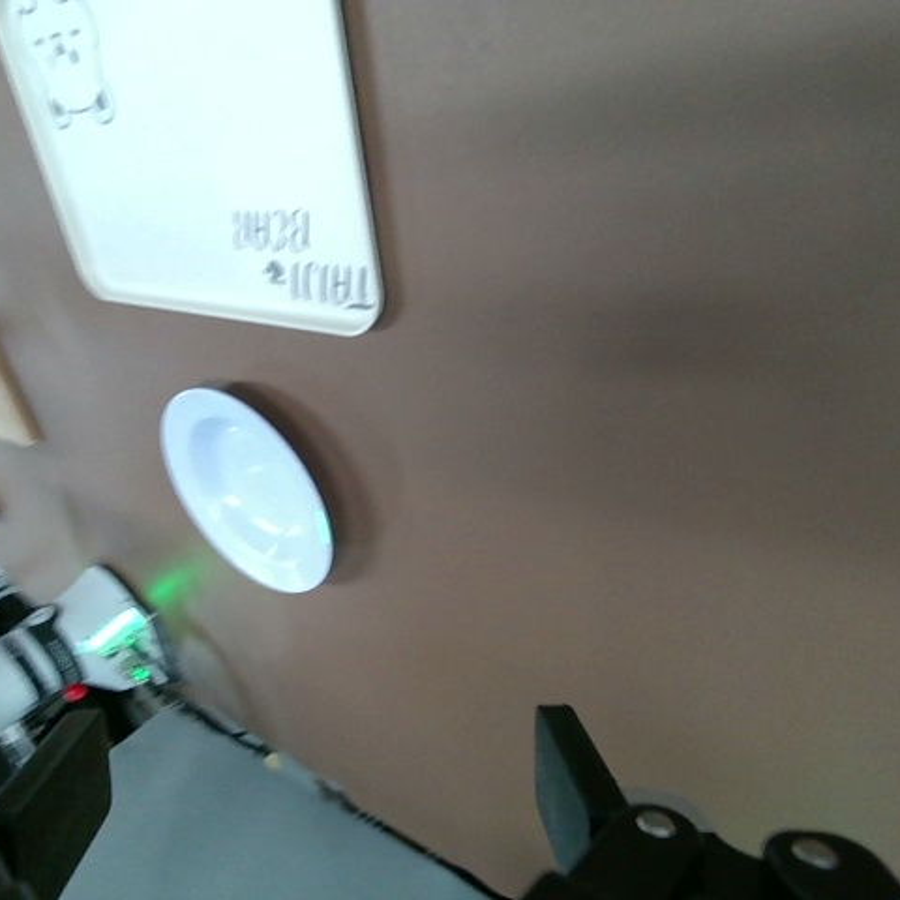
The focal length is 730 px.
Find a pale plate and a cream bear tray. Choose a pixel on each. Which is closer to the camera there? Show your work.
Pale plate: at (248, 492), depth ≈ 72.0 cm
Cream bear tray: at (199, 149), depth ≈ 53.6 cm
Comparison: 53.6 < 72.0
Closer to the camera: cream bear tray
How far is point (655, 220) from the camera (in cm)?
35.8
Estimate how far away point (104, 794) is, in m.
0.15
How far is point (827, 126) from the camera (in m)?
0.30
